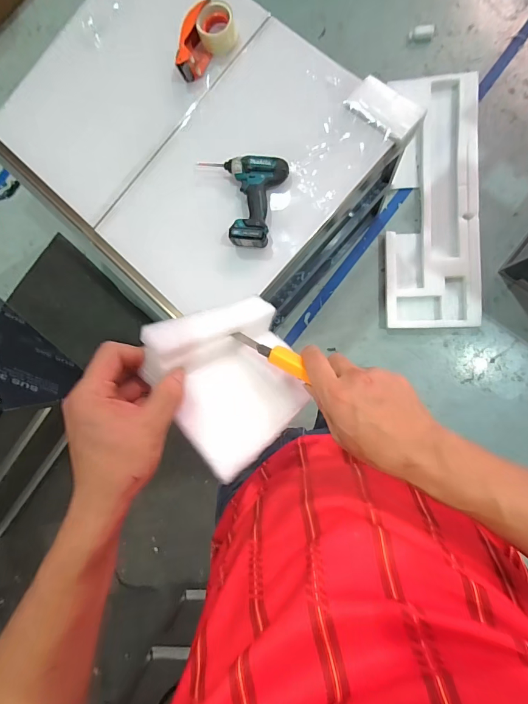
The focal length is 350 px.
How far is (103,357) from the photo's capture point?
0.31 meters

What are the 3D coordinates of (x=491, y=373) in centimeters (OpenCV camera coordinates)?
(81.1, 7.6, 124.7)

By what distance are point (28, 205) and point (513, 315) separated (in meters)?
1.93

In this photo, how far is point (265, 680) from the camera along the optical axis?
0.762 feet

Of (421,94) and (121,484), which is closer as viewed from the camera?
(121,484)

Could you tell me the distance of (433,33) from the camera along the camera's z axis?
3.860 ft

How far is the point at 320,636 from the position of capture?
0.24m

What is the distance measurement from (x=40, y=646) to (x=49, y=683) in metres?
0.03

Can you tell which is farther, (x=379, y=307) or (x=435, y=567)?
(x=379, y=307)

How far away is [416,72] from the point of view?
124.4cm

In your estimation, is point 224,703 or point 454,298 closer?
point 224,703

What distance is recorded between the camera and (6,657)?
273 mm

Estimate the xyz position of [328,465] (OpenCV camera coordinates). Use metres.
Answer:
(0.078, 0.136, 0.430)

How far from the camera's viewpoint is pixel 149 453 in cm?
30.0

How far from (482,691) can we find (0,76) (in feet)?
7.08

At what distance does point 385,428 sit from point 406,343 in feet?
3.52

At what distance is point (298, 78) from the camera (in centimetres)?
80.2

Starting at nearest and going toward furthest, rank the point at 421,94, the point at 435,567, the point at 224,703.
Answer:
1. the point at 224,703
2. the point at 435,567
3. the point at 421,94

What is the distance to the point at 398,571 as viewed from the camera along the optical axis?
0.28 m

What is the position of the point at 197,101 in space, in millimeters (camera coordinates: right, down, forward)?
(-163, -612, 851)

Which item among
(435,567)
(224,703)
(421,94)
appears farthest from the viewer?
(421,94)

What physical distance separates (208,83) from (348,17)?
0.80 meters
